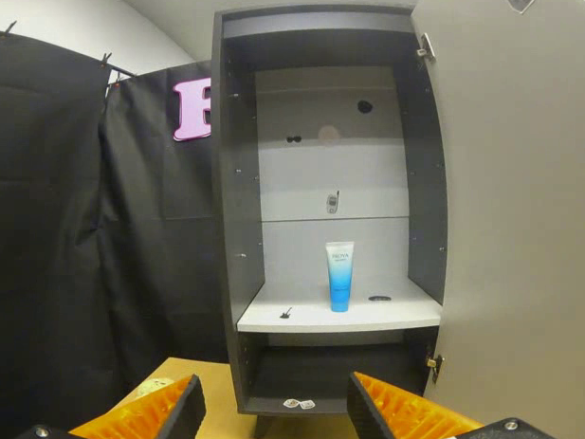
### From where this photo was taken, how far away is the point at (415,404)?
4.0 in

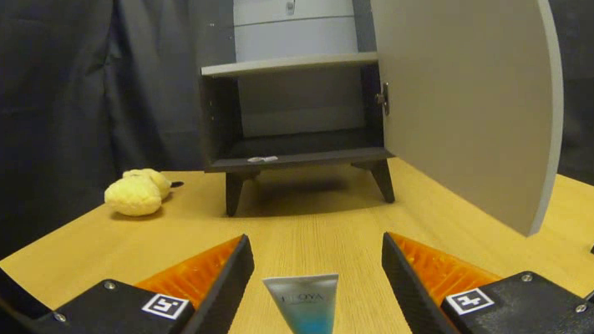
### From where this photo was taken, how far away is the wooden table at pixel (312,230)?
18.5 in

